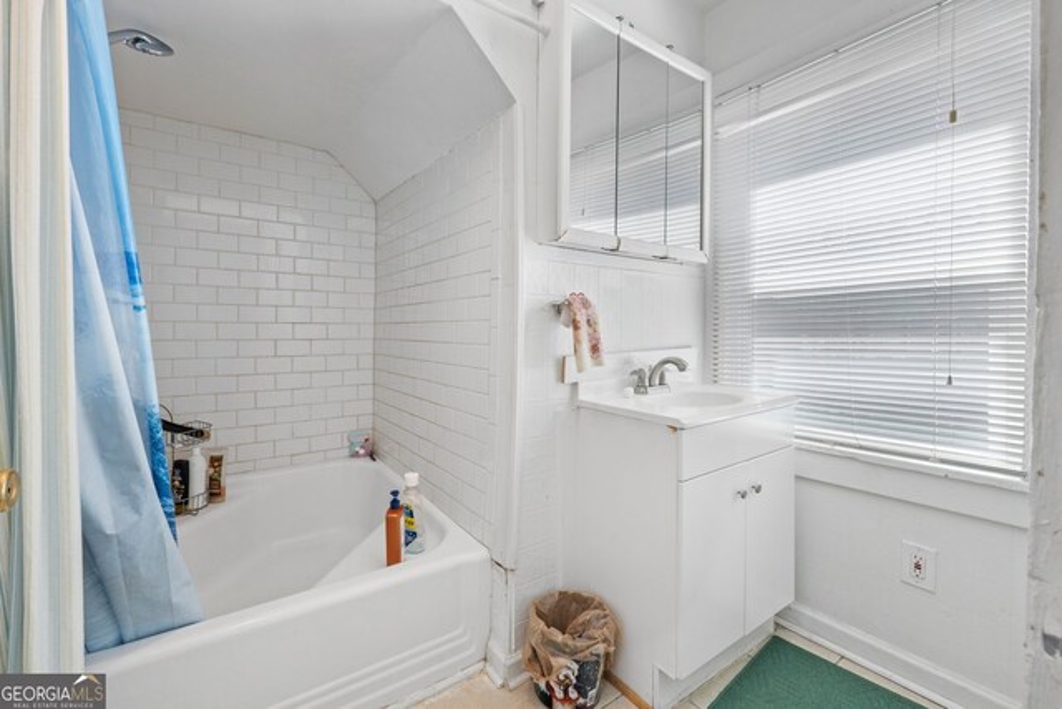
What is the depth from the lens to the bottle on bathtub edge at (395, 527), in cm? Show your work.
Opposite edges: (394, 489), (393, 565)
Real size across the line of sight ≈ 26.8 cm
Size in the image = √((394 - 393)² + (565 - 489)²) = 76 px
Focal length ≈ 470 px
Depth = focal length × real size / size in the image = 470 × 26.8 / 76 = 165.7 cm
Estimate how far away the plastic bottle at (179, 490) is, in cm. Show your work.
Opposite edges: (180, 458), (180, 514)
Real size across the line of sight ≈ 22.8 cm
Size in the image = 514 - 458 = 56 px
Depth = focal length × real size / size in the image = 470 × 22.8 / 56 = 191.4 cm
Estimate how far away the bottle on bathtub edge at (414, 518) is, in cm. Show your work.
Opposite edges: (411, 471), (414, 555)
Real size across the line of sight ≈ 31.9 cm
Size in the image = √((414 - 411)² + (555 - 471)²) = 84 px
Depth = focal length × real size / size in the image = 470 × 31.9 / 84 = 178.5 cm
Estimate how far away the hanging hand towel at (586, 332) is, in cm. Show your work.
Opposite edges: (577, 292), (591, 366)
Real size across the line of sight ≈ 25.2 cm
Size in the image = √((591 - 577)² + (366 - 292)²) = 75 px
Depth = focal length × real size / size in the image = 470 × 25.2 / 75 = 157.9 cm
